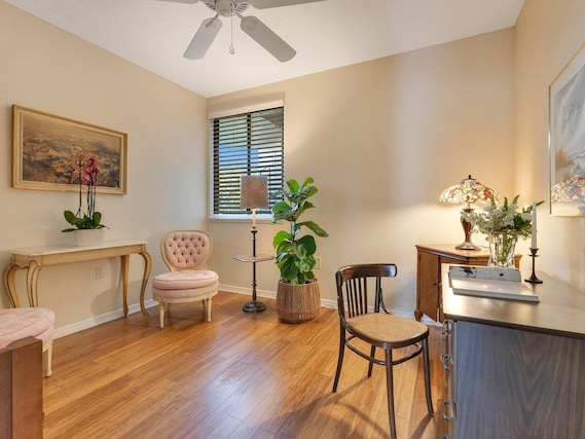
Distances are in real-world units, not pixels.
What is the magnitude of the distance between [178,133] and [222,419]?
326cm

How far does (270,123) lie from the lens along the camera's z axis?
3.69 metres

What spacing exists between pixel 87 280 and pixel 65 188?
90cm

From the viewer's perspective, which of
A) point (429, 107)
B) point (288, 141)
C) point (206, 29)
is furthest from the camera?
point (288, 141)

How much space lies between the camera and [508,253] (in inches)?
58.0

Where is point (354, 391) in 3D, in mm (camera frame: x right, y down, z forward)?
(390, 1080, 1766)

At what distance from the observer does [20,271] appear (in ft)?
7.70

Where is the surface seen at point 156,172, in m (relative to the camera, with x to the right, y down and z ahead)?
(-1.63, -0.57, 3.41)

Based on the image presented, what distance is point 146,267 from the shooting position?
2.99 metres

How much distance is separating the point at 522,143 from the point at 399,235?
1.27 metres

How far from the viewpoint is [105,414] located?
1564mm

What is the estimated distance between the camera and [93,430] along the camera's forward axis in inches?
57.2

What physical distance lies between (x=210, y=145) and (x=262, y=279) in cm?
206

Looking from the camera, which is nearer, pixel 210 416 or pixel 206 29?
pixel 210 416

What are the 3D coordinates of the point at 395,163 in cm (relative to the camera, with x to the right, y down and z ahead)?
(108, -58, 293)

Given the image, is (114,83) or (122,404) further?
(114,83)

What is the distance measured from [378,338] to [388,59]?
9.21ft

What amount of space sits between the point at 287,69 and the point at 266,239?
204cm

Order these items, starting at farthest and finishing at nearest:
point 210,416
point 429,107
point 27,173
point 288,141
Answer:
point 288,141 → point 429,107 → point 27,173 → point 210,416

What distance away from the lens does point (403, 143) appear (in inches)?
114

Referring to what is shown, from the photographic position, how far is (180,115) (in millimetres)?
3684

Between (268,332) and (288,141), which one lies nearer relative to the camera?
(268,332)

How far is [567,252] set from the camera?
1.41 m
